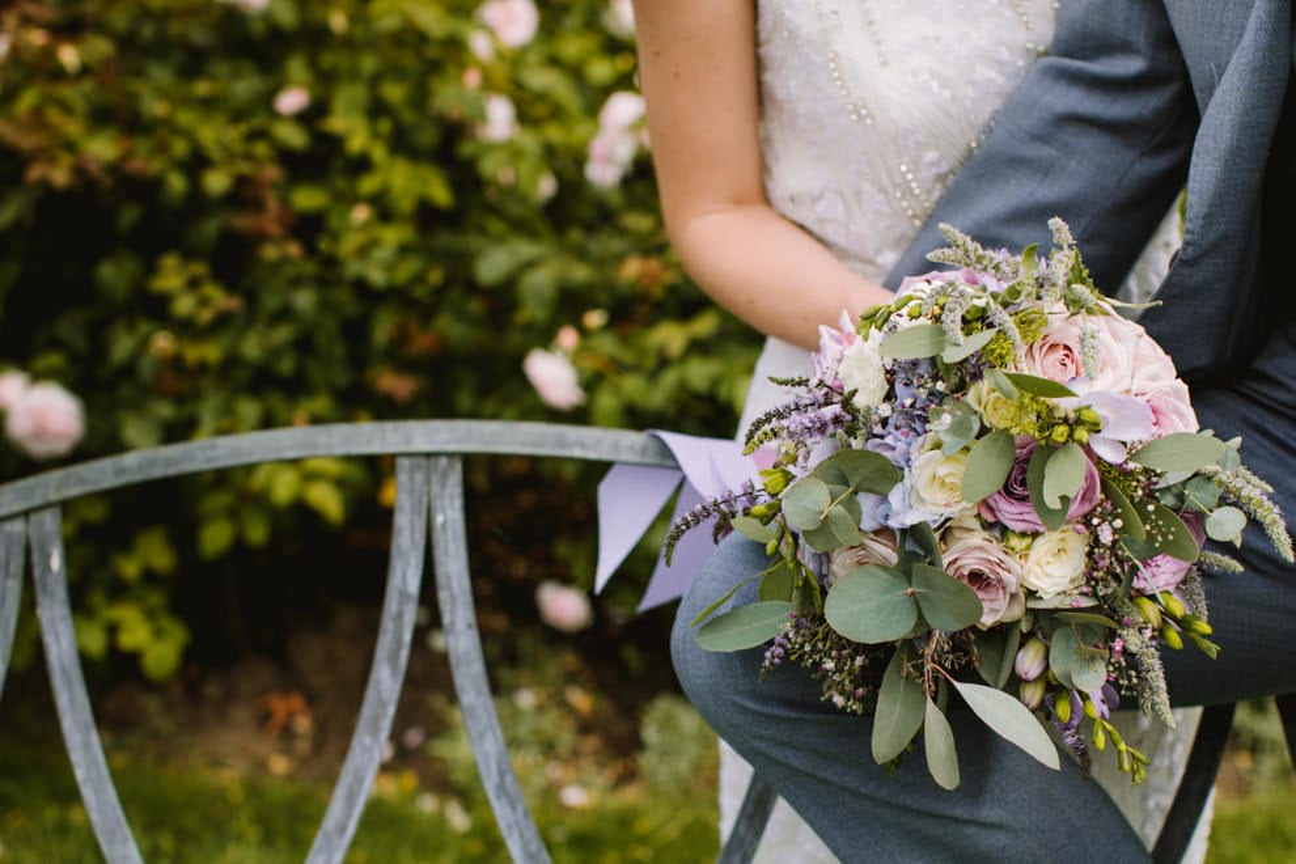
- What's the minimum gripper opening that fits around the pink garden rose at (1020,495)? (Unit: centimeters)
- Around 6.4 cm
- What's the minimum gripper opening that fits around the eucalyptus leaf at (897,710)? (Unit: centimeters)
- Around 2.4 cm
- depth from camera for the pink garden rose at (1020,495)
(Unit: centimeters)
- Around 110.9 cm
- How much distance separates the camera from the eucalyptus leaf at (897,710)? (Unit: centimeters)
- Around 113.4 cm
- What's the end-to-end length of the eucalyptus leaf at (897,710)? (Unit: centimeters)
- Around 6.1 cm
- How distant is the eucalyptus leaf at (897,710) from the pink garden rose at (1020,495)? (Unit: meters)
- Around 0.133 m
